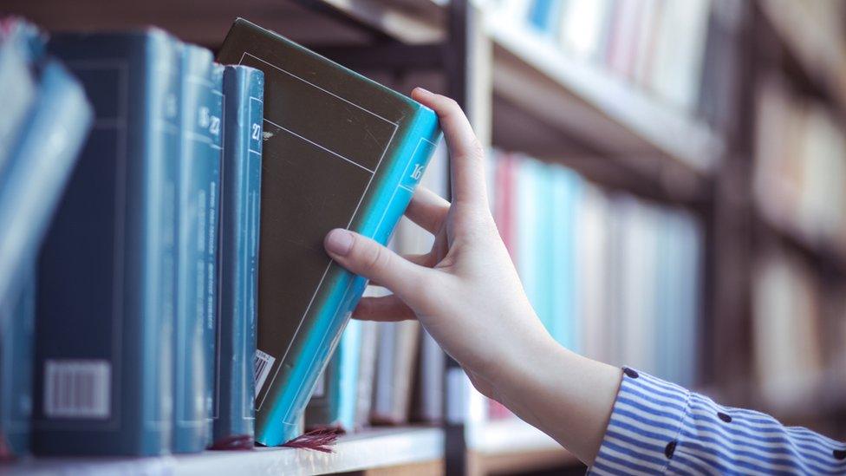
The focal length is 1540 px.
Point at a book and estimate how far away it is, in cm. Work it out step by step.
Pixel: (315, 196)
Opposite edges: (287, 439), (335, 64)
Size in pixels = √((335 - 287)² + (439 - 64)²) = 378 px
Actual size ≈ 21.0 cm
Depth = focal length · actual size / size in pixels = 1540 · 21.0 / 378 = 85.6 cm
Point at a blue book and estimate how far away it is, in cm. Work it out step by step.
Pixel: (113, 257)
Opposite edges: (95, 452), (130, 32)
Size in pixels = √((130 - 95)² + (452 - 32)²) = 421 px
Actual size ≈ 19.9 cm
Depth = focal length · actual size / size in pixels = 1540 · 19.9 / 421 = 72.8 cm
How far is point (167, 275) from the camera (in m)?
0.744
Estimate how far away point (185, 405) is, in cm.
75.9
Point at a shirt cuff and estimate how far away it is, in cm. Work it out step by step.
Pixel: (642, 426)
Opposite edges: (618, 473), (664, 381)
Size in pixels = √((664 - 618)² + (473 - 381)²) = 103 px
Actual size ≈ 6.3 cm
Depth = focal length · actual size / size in pixels = 1540 · 6.3 / 103 = 94.2 cm
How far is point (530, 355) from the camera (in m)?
0.896
